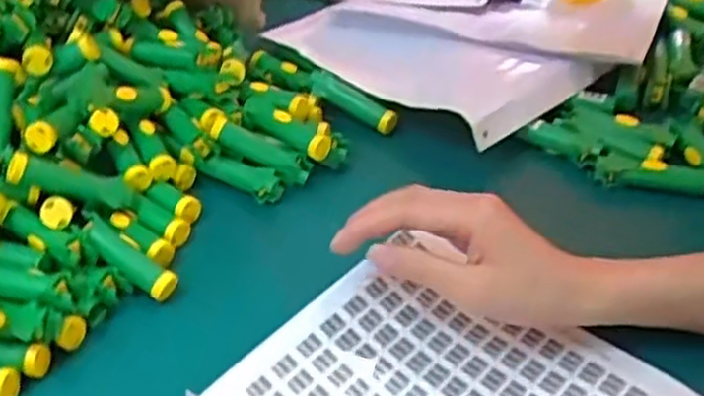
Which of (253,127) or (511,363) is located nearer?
(511,363)

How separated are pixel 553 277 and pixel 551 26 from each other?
1.244ft

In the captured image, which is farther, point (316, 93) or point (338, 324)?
point (316, 93)

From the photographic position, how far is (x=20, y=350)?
42.8 centimetres

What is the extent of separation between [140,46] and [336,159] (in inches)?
7.58

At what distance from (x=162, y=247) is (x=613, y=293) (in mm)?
283

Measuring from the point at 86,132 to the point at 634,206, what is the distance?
1.312ft

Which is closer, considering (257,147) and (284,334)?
(284,334)

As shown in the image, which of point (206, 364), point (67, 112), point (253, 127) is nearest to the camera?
point (206, 364)

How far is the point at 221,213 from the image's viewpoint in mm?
534

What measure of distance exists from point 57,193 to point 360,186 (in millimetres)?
219

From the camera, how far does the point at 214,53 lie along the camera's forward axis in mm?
600

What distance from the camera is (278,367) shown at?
0.425 m

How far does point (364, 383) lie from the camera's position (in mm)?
426

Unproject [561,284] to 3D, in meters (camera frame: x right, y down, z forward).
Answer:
(0.116, 0.048, 0.415)

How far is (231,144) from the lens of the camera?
0.554 meters

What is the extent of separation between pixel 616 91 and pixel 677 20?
5.58 inches

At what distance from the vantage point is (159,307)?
0.476 meters

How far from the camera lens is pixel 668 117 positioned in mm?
574

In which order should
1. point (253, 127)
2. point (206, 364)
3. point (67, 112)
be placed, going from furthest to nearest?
point (253, 127) → point (67, 112) → point (206, 364)

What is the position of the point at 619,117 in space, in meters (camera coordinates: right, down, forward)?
(0.205, -0.062, 0.577)

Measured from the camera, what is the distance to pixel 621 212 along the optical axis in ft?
1.834

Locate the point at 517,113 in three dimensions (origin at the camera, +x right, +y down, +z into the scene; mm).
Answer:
(123, -63, 558)
